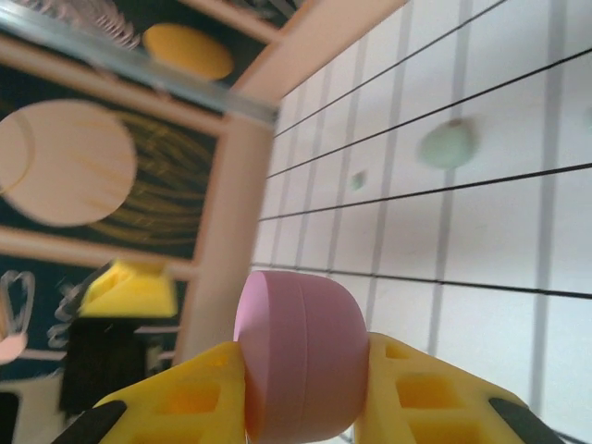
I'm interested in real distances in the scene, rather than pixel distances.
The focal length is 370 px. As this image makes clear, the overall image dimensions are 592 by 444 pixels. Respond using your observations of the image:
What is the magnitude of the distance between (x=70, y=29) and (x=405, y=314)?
824mm

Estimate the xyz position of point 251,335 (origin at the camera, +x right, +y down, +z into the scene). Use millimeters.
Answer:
(-10, 24, 81)

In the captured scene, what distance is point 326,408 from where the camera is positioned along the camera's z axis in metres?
0.076

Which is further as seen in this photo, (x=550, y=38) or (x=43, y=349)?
(x=43, y=349)

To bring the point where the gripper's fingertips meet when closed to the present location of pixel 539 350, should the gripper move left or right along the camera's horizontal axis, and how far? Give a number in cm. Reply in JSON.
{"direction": "right", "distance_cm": 18.8}

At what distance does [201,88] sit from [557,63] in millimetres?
721

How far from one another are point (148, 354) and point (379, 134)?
0.407 metres

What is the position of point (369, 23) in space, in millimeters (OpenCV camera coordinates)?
(120, -330, 591)

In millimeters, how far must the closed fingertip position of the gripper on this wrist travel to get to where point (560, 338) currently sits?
269

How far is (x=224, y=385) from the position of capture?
0.225 feet

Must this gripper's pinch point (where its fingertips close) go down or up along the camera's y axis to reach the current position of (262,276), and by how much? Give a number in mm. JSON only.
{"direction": "up", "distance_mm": 22}

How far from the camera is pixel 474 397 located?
0.062m

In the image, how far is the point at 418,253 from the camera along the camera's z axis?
0.407 meters

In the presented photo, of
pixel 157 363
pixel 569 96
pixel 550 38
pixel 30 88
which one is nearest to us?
pixel 157 363

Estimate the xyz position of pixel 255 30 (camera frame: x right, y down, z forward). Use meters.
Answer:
(-0.073, -0.355, 0.661)

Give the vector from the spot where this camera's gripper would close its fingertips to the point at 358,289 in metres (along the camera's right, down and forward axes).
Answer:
(0.081, 0.049, 0.391)

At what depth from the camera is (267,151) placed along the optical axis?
0.941 meters

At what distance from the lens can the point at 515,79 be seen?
1.151 ft

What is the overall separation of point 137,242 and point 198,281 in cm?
15.8

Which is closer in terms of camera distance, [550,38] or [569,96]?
[569,96]

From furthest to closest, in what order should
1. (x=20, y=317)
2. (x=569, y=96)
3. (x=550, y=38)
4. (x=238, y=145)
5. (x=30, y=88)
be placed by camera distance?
(x=238, y=145)
(x=30, y=88)
(x=20, y=317)
(x=550, y=38)
(x=569, y=96)

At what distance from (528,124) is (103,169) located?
2.482 ft

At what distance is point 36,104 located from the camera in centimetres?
72.0

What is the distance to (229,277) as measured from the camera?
2.836ft

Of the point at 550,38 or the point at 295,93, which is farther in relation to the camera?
the point at 295,93

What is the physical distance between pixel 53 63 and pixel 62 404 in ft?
2.512

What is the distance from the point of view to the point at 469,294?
0.343 metres
